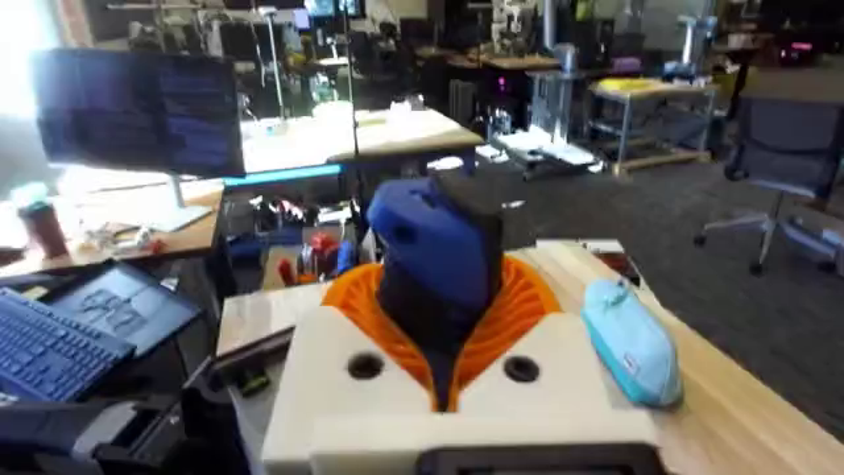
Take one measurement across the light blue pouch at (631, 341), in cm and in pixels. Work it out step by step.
Real size ~ 22.6 cm
Edge pixels: (592, 283), (673, 403)
Size in pixels = sqrt((673 - 592)**2 + (403 - 283)**2) = 145 px
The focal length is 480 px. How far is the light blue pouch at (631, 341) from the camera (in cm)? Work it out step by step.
Distance from the camera = focal length * real size / size in pixels = 480 * 22.6 / 145 = 74.8 cm
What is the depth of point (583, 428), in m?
0.10
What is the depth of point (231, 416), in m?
0.34
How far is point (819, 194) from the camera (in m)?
2.20
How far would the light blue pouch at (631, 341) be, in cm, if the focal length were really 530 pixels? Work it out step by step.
Distance from the camera = focal length * real size / size in pixels = 530 * 22.6 / 145 = 82.6 cm
